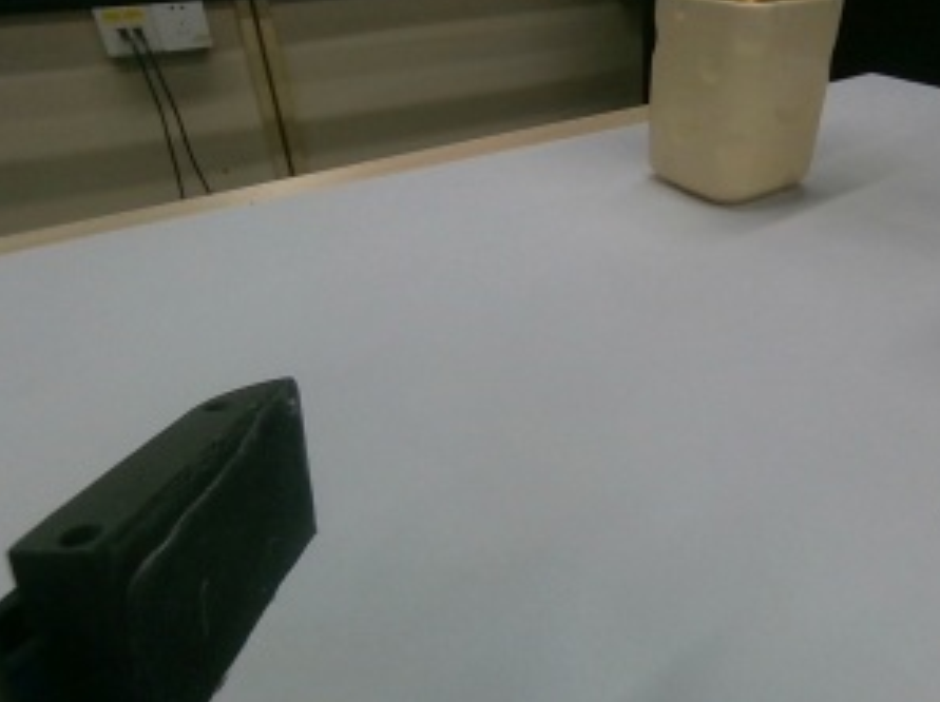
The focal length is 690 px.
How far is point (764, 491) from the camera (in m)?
0.22
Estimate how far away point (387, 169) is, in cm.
52.4
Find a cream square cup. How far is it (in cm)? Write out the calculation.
Pixel: (745, 80)
Edges: (650, 85), (823, 97)
Span in pixels = sqrt((823 - 650)^2 + (97 - 85)^2) = 173 px
True span: about 9.8 cm
Distance from the camera = focal length * true span / span in pixels = 690 * 9.8 / 173 = 39.1 cm
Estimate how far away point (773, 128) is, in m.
0.38
